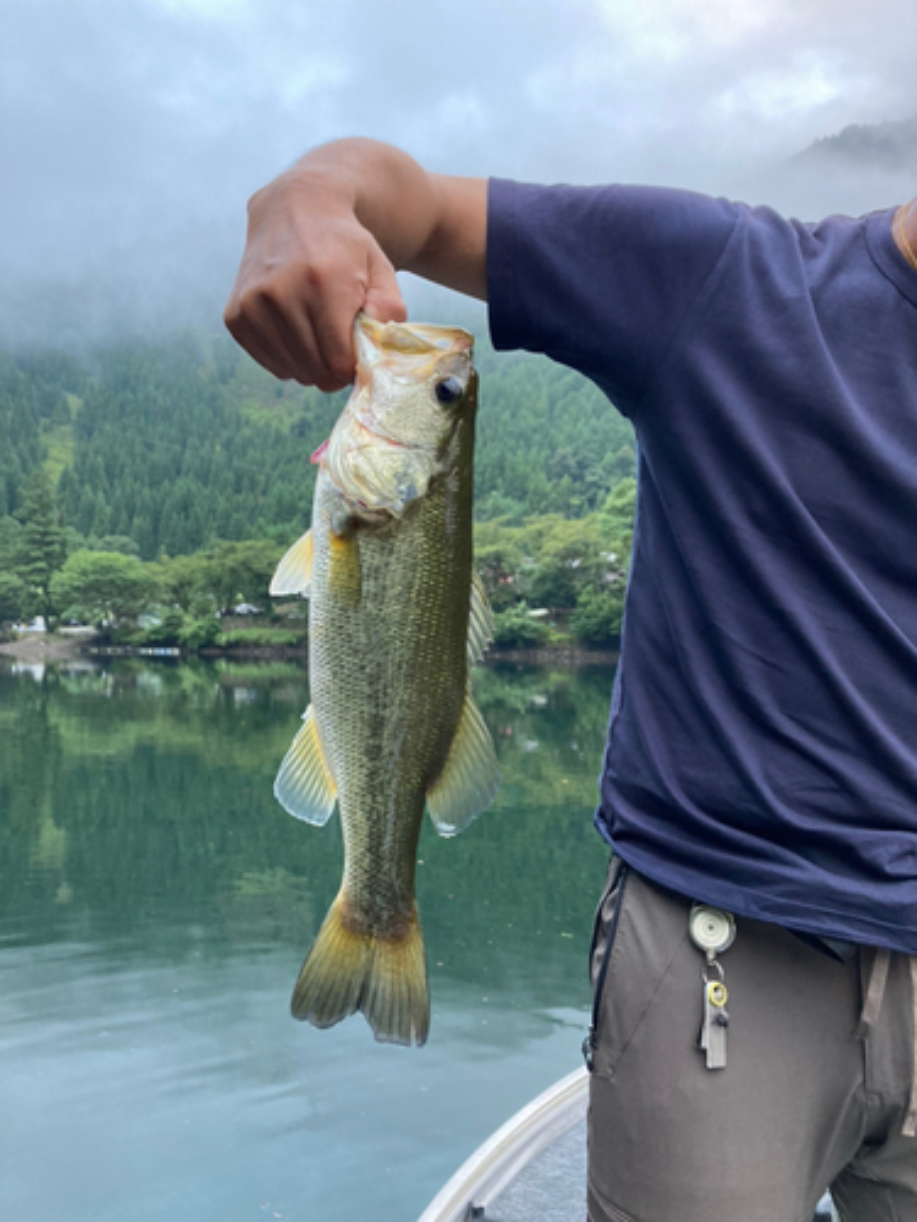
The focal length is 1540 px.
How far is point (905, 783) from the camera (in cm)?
122.4
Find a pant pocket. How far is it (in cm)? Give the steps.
Position in the image: (632, 964)
Edges: (602, 1076), (651, 883)
Size in the image = sqrt((651 - 602)^2 + (1076 - 883)^2) = 199 px
True size ≈ 16.0 cm
Depth = focal length * true size / size in the image = 1540 * 16.0 / 199 = 123.8 cm
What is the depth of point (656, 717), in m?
1.266
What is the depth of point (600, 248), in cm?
123.4
